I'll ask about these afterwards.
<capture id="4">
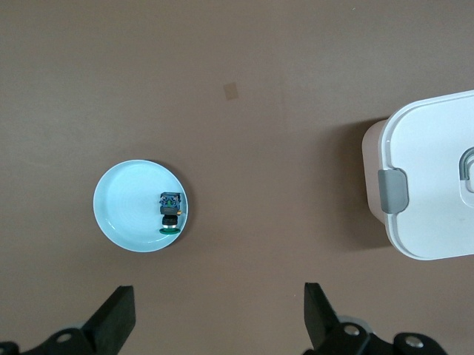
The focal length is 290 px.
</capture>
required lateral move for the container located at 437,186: Right
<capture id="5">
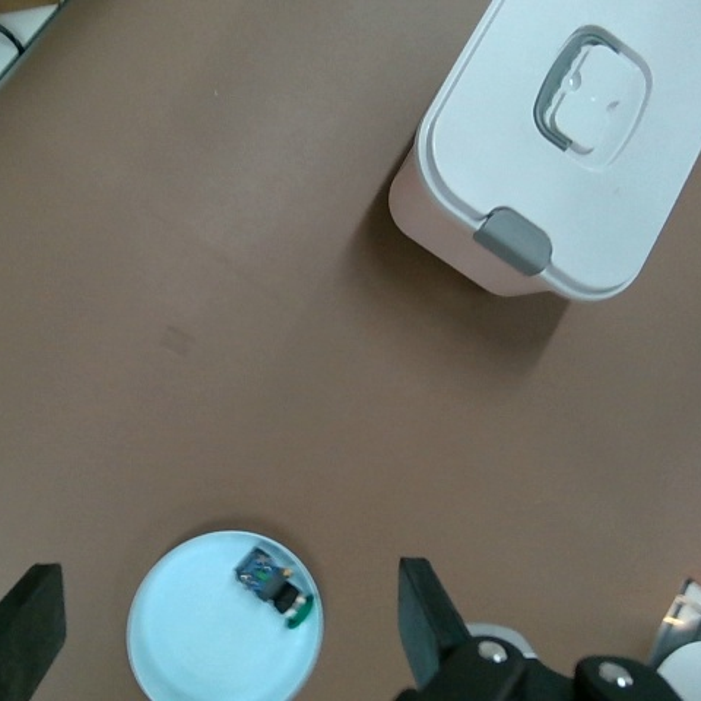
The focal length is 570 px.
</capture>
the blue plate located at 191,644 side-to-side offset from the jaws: Left 2.6 inches
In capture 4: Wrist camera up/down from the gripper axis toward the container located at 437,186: Up
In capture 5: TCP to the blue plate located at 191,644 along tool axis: 14.2 inches
